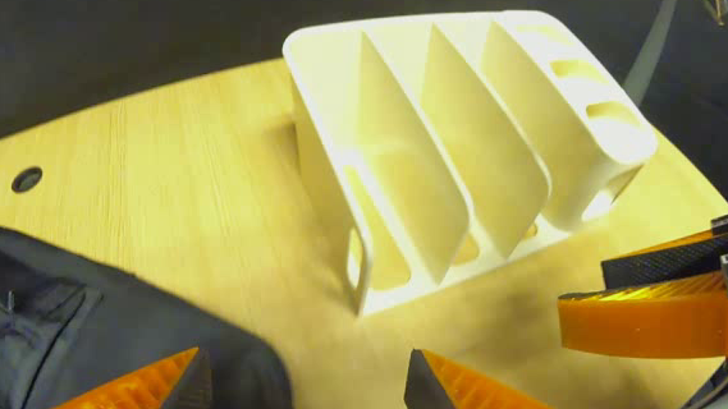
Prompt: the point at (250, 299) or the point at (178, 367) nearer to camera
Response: the point at (178, 367)

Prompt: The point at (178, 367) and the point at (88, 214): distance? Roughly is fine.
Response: approx. 40cm

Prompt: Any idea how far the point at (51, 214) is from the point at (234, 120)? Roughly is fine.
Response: approx. 29cm

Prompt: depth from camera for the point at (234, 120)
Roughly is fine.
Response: approx. 53cm

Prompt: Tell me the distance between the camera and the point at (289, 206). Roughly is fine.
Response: approx. 45cm

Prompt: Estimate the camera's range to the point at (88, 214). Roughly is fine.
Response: approx. 42cm

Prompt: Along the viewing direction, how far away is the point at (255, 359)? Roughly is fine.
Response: approx. 32cm

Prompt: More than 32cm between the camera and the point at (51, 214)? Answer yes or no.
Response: yes

